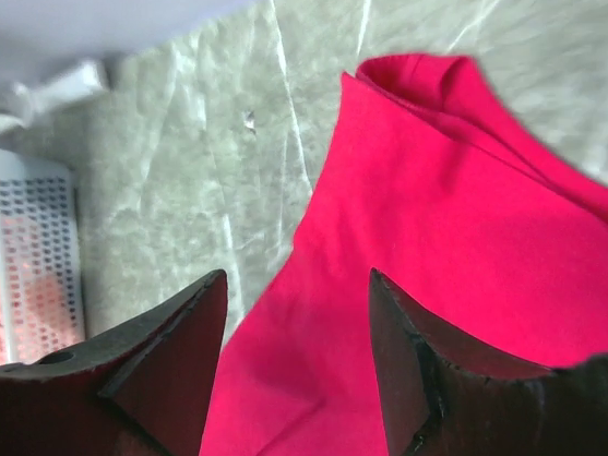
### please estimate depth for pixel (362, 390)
It's roughly 30.6 centimetres from the lens.

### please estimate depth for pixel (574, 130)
It's roughly 21.3 centimetres from the lens.

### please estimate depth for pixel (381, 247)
It's roughly 28.3 centimetres from the lens.

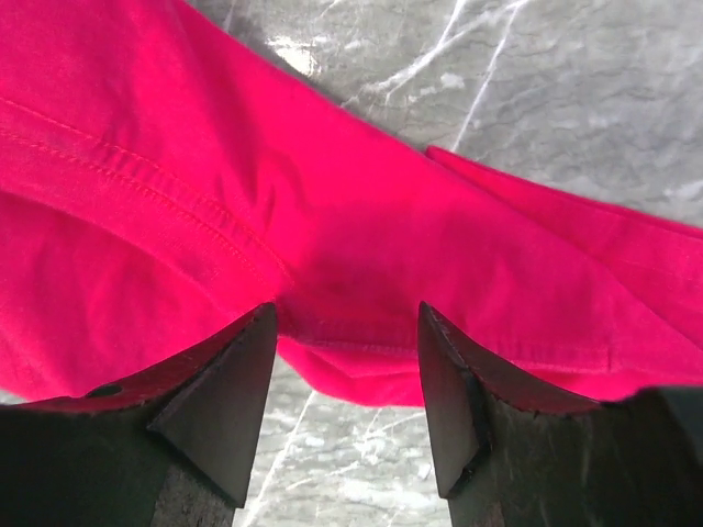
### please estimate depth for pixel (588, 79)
It's roughly 15.9 centimetres from the lens.

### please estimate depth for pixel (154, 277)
It's roughly 18.9 centimetres from the lens.

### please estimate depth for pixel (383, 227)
It's roughly 17.6 centimetres from the lens.

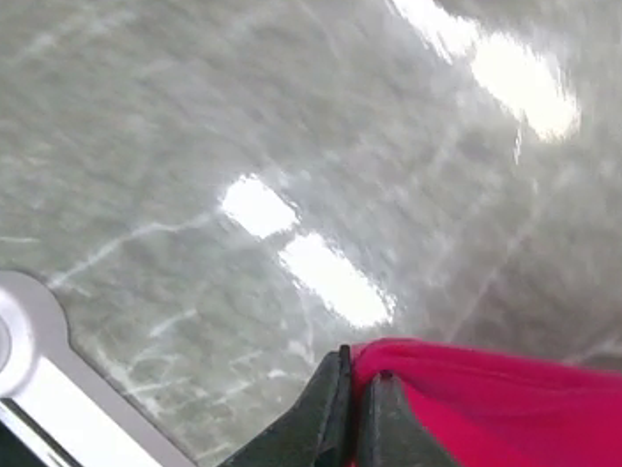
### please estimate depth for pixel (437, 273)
It's roughly 29.9 centimetres from the lens.

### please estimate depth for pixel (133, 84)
It's roughly 33.0 centimetres from the lens.

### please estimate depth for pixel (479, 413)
It's roughly 22.9 centimetres from the lens.

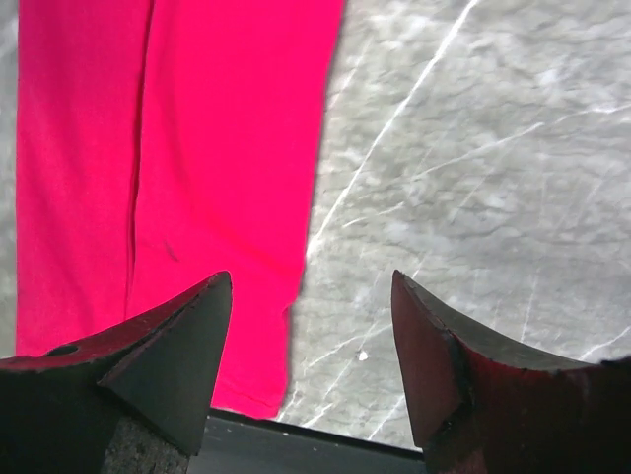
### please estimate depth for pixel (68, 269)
It's roughly 29.8 centimetres from the lens.

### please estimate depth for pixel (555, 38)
It's roughly 24.8 centimetres from the lens.

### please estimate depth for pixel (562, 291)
It's roughly 28.0 centimetres from the lens.

